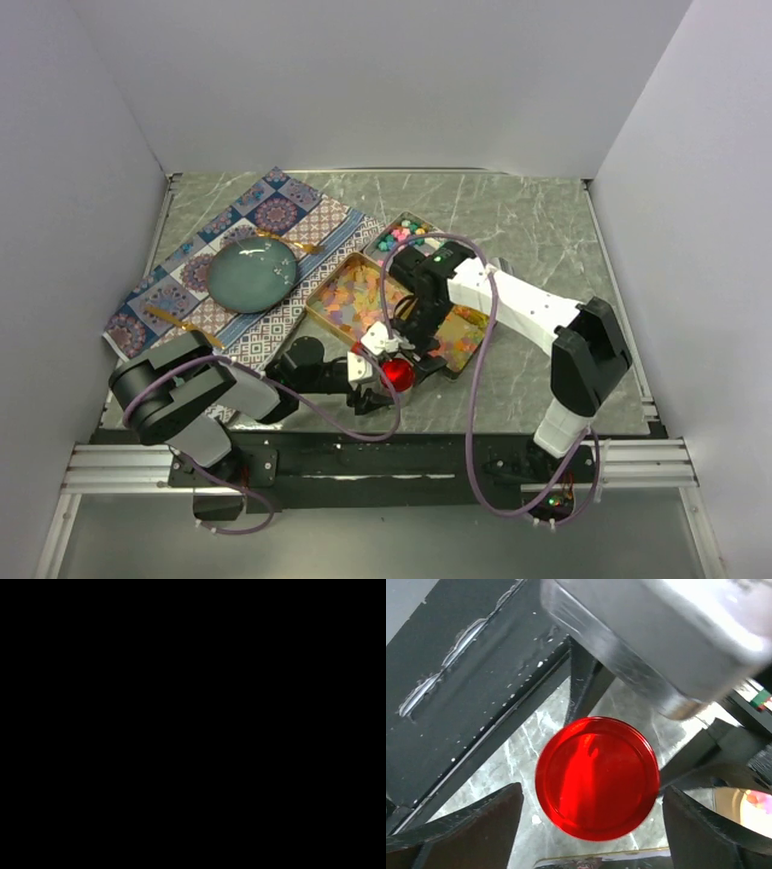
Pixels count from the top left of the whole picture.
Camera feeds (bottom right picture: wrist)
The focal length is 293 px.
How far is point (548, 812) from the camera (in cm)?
14.6
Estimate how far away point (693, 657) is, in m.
0.044
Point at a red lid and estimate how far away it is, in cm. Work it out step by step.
Position in the image: (596, 778)
Edges: (553, 823), (641, 735)
Size in pixels = √((641 - 553)² + (823 - 735)²) = 124 px
Actual size ≈ 6.2 cm
Depth = focal length × actual size / size in pixels = 293 × 6.2 / 124 = 14.7 cm
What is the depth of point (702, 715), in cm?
25.6
